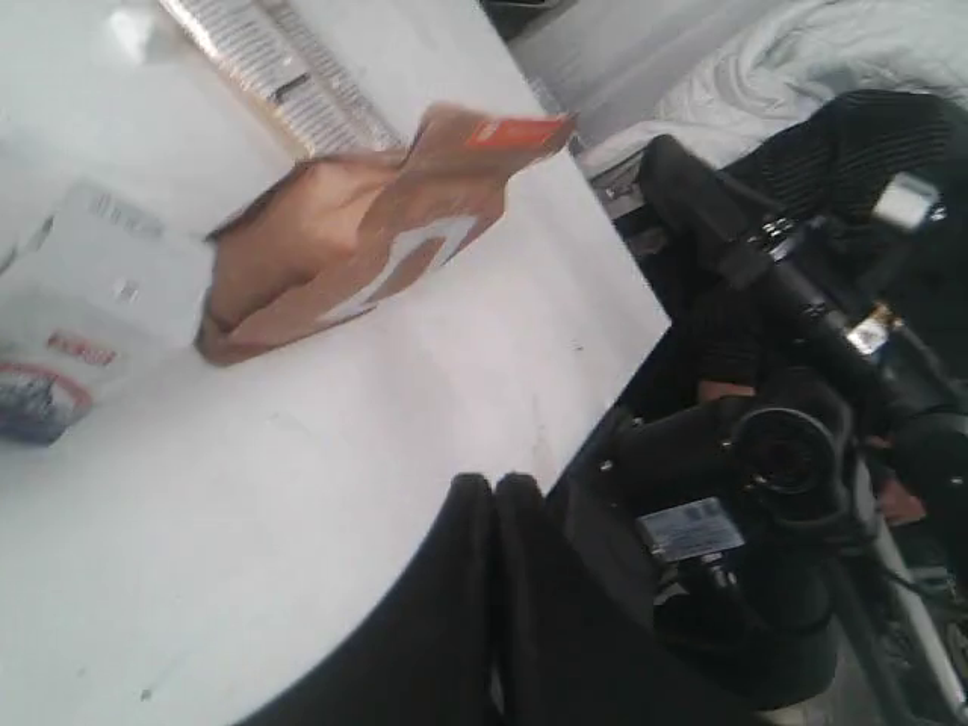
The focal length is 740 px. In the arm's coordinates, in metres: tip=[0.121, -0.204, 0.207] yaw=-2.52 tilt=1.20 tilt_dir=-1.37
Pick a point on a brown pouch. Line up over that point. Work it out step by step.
Brown pouch: at (354, 226)
Where the gripper would land: (42, 702)
Error right in the image ~ 0.014 m
Error up in the image ~ 0.131 m
Image right, in the arm's axes = (cos(yaw), sin(yaw)) = (cos(-2.52), sin(-2.52)) = (-0.813, -0.582)
Image up, in the arm's axes = (-sin(yaw), cos(yaw)) = (0.582, -0.813)
Move = error right * image right + error up * image up = 0.014 * (-0.813, -0.582) + 0.131 * (0.582, -0.813) = (0.065, -0.115) m
Target = tip + move = (0.121, -0.204) + (0.065, -0.115) = (0.186, -0.319) m
Distance to move = sqrt(0.065**2 + (-0.115)**2) = 0.132 m
Lined up before moving (within 0.02 m)? 0.132 >= 0.02, so no
